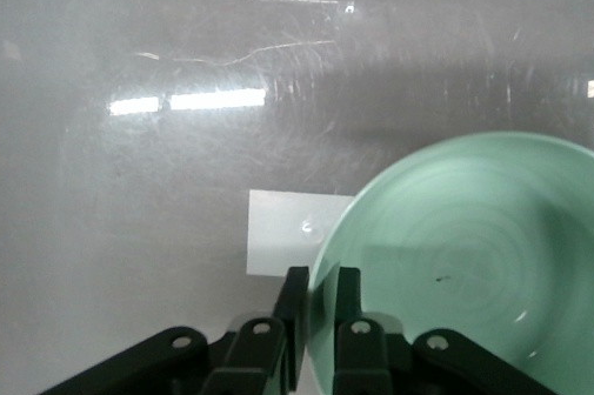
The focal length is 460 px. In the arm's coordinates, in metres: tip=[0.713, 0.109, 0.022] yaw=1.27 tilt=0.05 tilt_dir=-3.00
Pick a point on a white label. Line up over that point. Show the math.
White label: at (279, 232)
Spot straight below the gripper: (322, 312)
Gap right in the image ≈ -0.019 m
Gap up in the image ≈ 0.023 m
Image right, in the arm's axes = (cos(yaw), sin(yaw)) = (cos(1.27), sin(1.27)) = (0.296, 0.955)
Image up, in the arm's axes = (-sin(yaw), cos(yaw)) = (-0.955, 0.296)
Move = gap right * image right + gap up * image up = -0.019 * (0.296, 0.955) + 0.023 * (-0.955, 0.296) = (-0.028, -0.011) m
Target = tip + move = (0.713, 0.109) + (-0.028, -0.011) = (0.685, 0.098) m
Distance to move = sqrt((-0.028)^2 + (-0.011)^2) = 0.030 m
Lined up to begin with (within 0.02 m)? 0.030 >= 0.02, so no
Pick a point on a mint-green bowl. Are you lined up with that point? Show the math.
Mint-green bowl: at (535, 265)
Spot straight below the gripper: (322, 312)
Gap right in the image ≈ 0.087 m
Gap up in the image ≈ 0.008 m
Image right, in the arm's axes = (cos(yaw), sin(yaw)) = (cos(1.27), sin(1.27)) = (0.296, 0.955)
Image up, in the arm's axes = (-sin(yaw), cos(yaw)) = (-0.955, 0.296)
Move = gap right * image right + gap up * image up = 0.087 * (0.296, 0.955) + 0.008 * (-0.955, 0.296) = (0.018, 0.085) m
Target = tip + move = (0.713, 0.109) + (0.018, 0.085) = (0.731, 0.194) m
Distance to move = sqrt(0.018^2 + 0.085^2) = 0.087 m
Lined up (within 0.02 m)? 0.087 >= 0.02, so no
